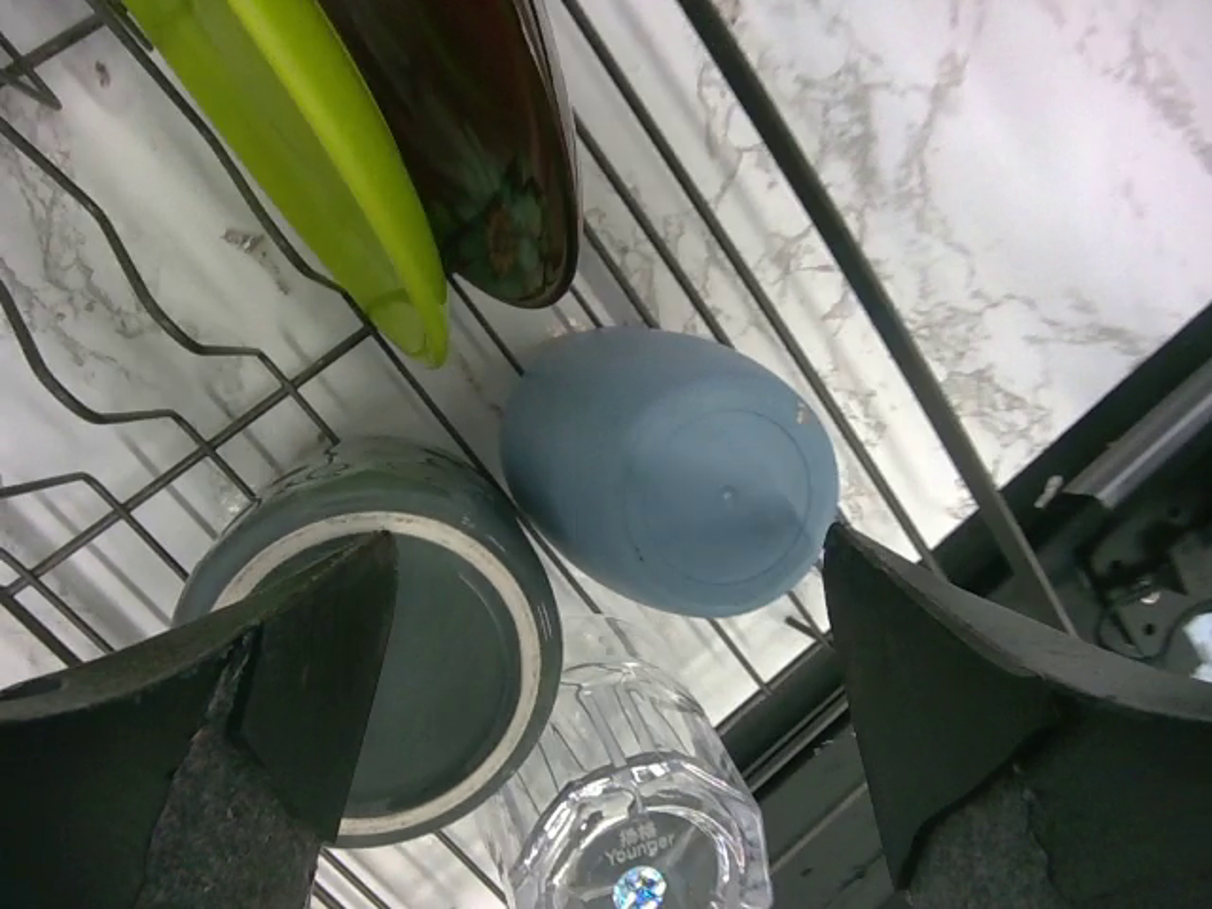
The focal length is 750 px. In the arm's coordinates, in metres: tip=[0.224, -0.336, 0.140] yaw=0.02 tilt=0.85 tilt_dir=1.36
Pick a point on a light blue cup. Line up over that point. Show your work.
Light blue cup: pixel (663, 459)
Spot straight below the gripper: (606, 548)
Offset right in the image ≈ 0.009 m
Offset up in the image ≈ 0.019 m
Image right, in the arm's axes = (cos(yaw), sin(yaw)) = (cos(0.02), sin(0.02)) = (1.000, 0.020)
Image up, in the arm's axes = (-sin(yaw), cos(yaw)) = (-0.020, 1.000)
Move = offset right * image right + offset up * image up = 0.009 * (1.000, 0.020) + 0.019 * (-0.020, 1.000) = (0.009, 0.019) m
New position = tip + move = (0.224, -0.336) + (0.009, 0.019) = (0.233, -0.317) m
Distance to move = sqrt(0.009^2 + 0.019^2) = 0.021 m
Already lined up (within 0.02 m)? 0.021 >= 0.02, so no
